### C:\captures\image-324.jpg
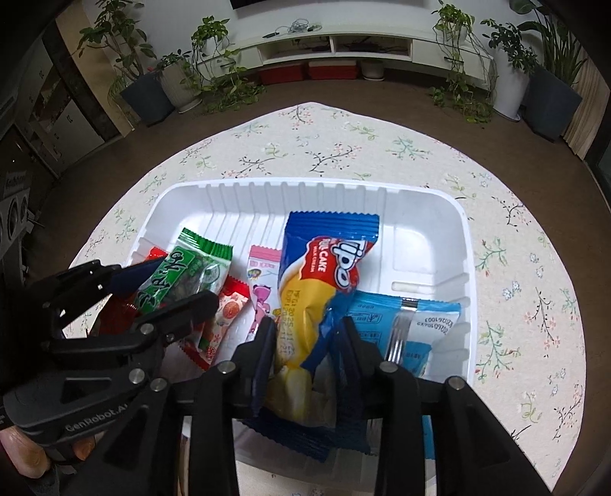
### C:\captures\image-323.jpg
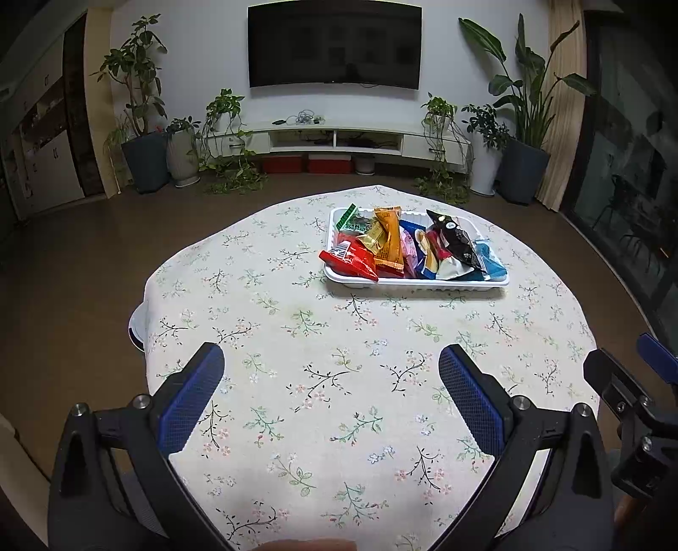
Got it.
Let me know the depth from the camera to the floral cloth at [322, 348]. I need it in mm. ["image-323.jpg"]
279 millimeters
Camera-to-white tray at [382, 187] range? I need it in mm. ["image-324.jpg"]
150 millimeters
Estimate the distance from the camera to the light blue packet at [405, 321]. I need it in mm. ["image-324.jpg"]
111 millimeters
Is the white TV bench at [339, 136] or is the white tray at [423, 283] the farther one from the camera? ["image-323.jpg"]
the white TV bench
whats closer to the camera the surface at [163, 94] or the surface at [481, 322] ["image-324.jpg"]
the surface at [481, 322]
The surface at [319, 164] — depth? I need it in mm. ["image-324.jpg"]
217 millimeters
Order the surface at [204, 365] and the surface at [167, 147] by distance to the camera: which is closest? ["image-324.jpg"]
the surface at [204, 365]
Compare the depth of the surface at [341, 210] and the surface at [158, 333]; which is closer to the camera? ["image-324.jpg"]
the surface at [158, 333]
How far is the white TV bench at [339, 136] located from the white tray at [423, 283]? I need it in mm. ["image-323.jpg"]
1840 millimeters
